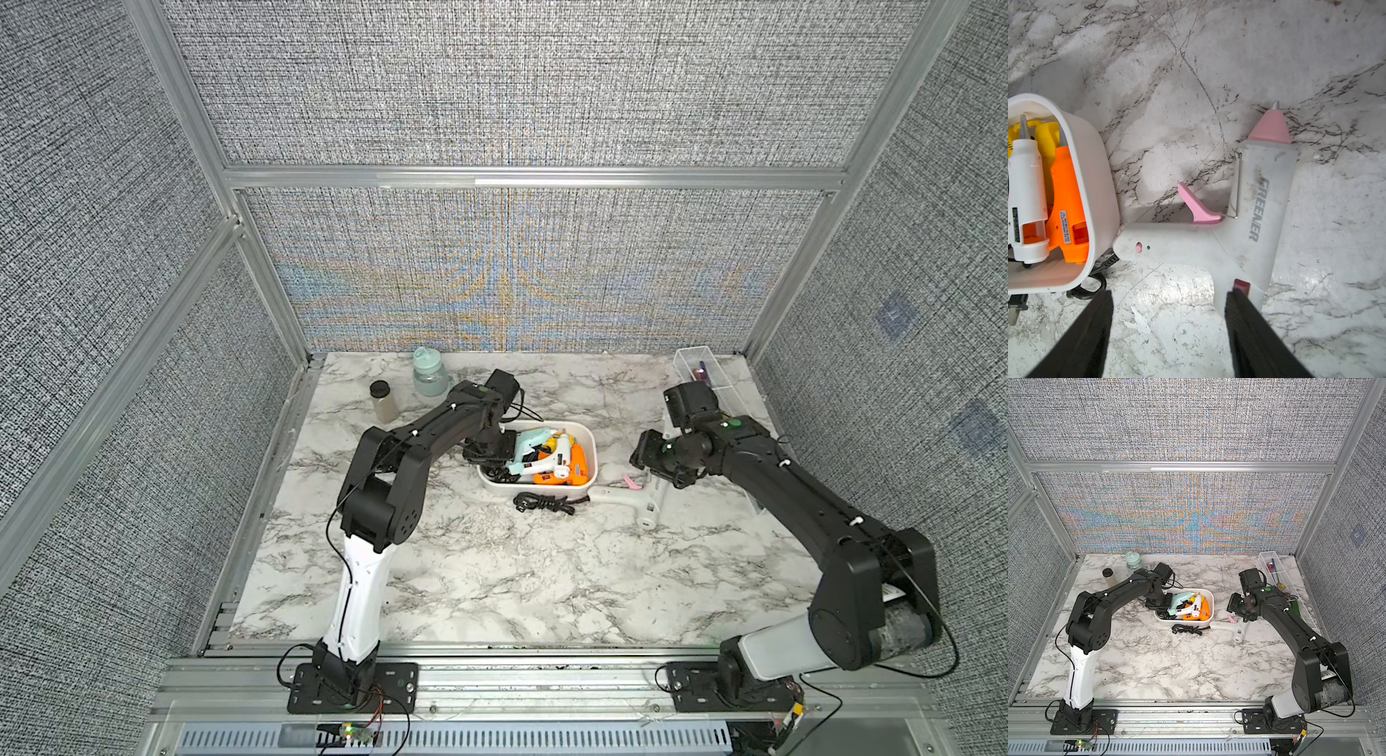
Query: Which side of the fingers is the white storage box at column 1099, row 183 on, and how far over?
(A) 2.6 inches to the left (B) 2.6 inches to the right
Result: A
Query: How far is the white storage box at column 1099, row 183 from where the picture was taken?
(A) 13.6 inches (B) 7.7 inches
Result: B
